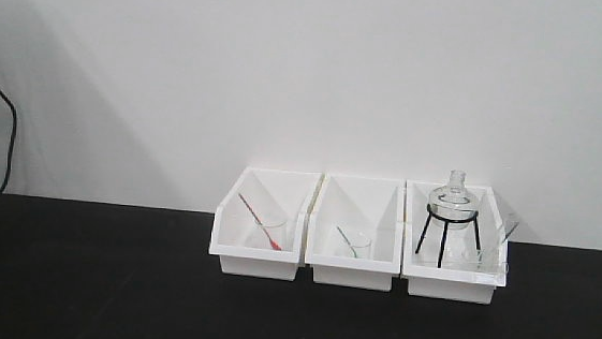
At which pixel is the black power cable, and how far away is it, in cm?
(12, 138), 113.8 cm
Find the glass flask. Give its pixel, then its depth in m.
(455, 203), 0.847 m
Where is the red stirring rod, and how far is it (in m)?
(275, 246), 0.992 m
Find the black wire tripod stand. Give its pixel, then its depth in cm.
(441, 248), 98.3 cm
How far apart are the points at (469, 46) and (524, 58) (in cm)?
9.3
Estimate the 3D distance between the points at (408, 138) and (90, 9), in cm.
64.9
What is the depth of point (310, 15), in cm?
92.5
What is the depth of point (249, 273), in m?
0.910
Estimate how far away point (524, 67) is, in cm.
90.0
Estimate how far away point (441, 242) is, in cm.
100.6
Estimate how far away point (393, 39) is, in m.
0.915
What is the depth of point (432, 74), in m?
0.924
